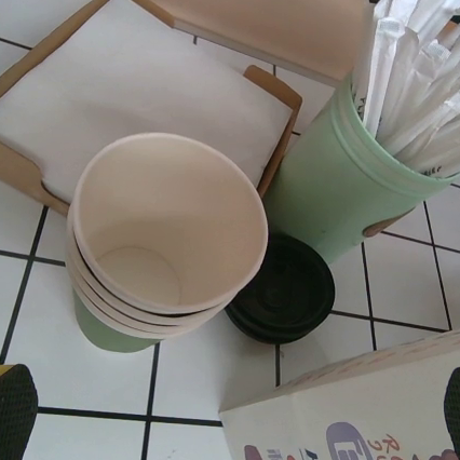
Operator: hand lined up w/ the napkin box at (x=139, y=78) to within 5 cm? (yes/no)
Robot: No.
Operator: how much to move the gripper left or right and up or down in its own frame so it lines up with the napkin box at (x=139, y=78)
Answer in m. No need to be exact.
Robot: left: 0.08 and up: 0.03
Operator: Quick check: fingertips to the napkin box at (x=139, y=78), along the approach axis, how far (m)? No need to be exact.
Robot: 0.32
